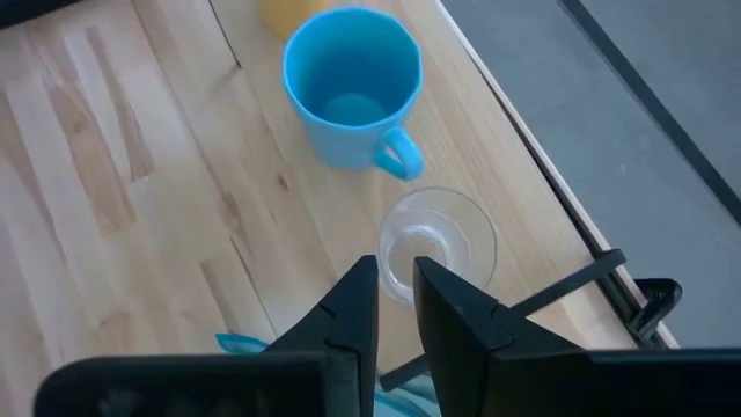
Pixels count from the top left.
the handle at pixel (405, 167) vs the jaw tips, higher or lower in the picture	higher
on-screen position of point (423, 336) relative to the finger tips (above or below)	below
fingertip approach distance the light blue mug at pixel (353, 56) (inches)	8
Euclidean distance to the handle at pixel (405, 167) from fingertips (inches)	6
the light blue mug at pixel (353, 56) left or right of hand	left
